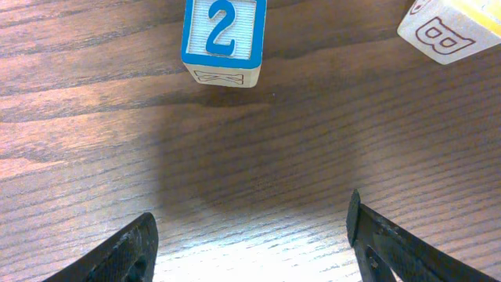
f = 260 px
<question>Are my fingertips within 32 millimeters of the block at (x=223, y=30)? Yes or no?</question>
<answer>No.</answer>
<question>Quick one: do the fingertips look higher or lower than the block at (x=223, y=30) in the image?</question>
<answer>Lower.</answer>
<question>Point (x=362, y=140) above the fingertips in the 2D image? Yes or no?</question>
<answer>Yes.</answer>
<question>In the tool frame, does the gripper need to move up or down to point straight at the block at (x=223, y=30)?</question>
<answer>Up.</answer>
